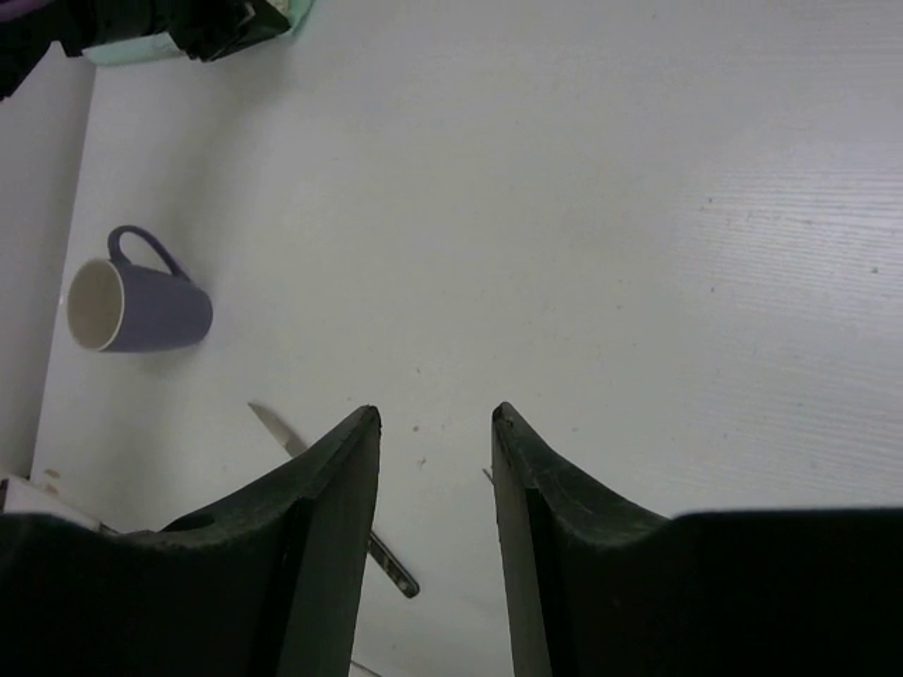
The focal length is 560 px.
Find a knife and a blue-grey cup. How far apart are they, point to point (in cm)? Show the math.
Knife: at (274, 423), depth ≈ 51.7 cm
Blue-grey cup: at (127, 306), depth ≈ 47.9 cm
Gap in the image plane ≈ 15.7 cm
Depth gap = 51.7 − 47.9 = 3.8 cm
Distance = √(gap in the image plane² + depth gap²) = √(15.7² + 3.8²) = 16.2 cm
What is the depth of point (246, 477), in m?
0.53
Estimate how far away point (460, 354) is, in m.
0.43
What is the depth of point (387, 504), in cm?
45.8
